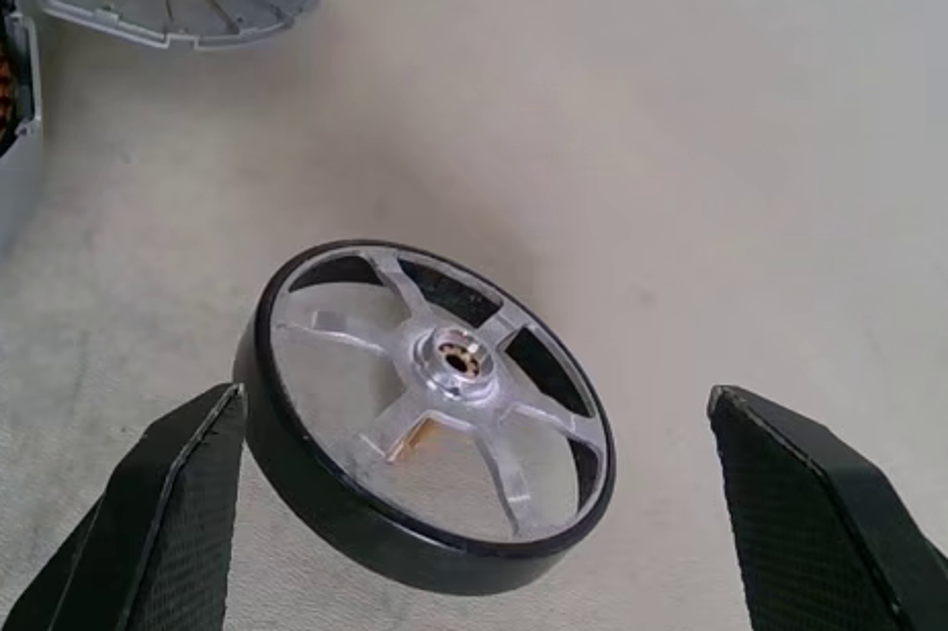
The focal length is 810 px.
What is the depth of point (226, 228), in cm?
20.0
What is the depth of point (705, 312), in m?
0.230
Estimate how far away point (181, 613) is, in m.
0.078
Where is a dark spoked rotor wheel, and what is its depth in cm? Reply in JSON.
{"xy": [476, 365], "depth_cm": 16.6}
